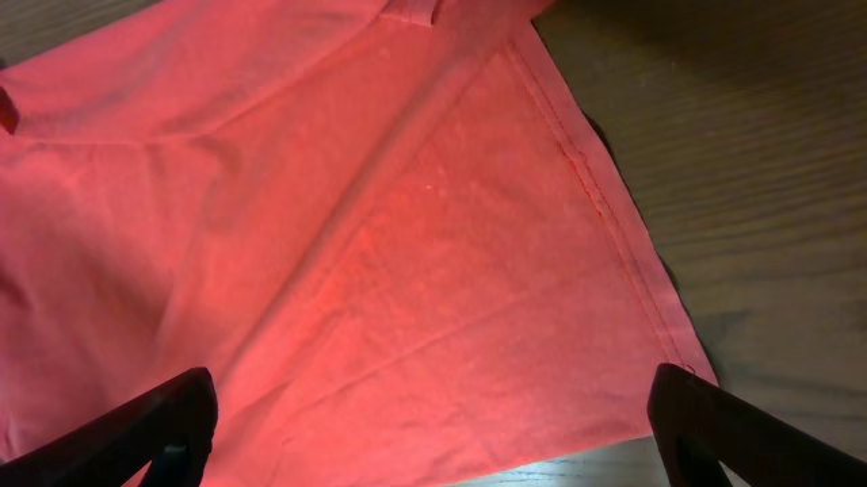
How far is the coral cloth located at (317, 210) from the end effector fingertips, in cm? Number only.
21.1

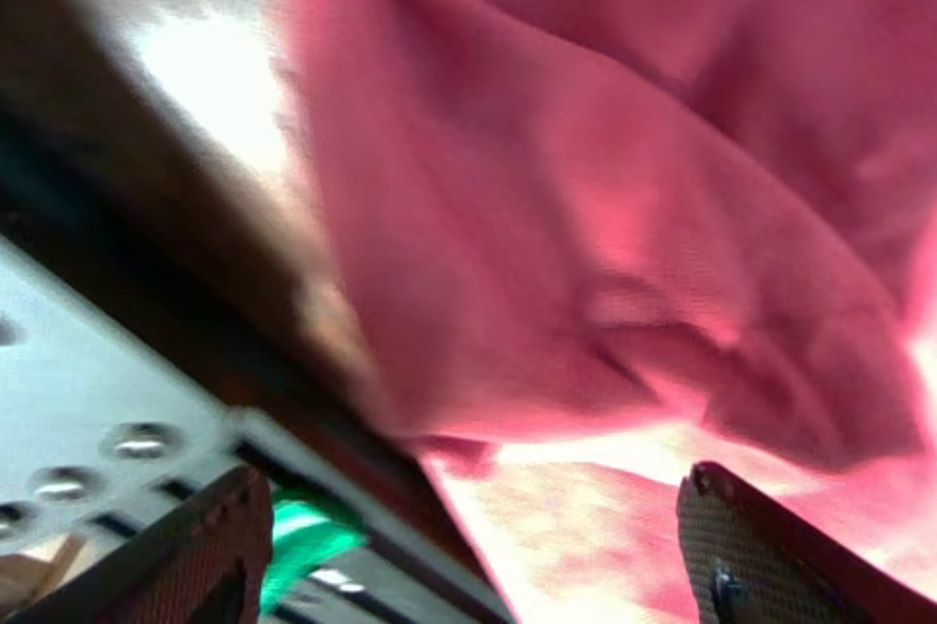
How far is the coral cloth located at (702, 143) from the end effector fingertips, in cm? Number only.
7.2

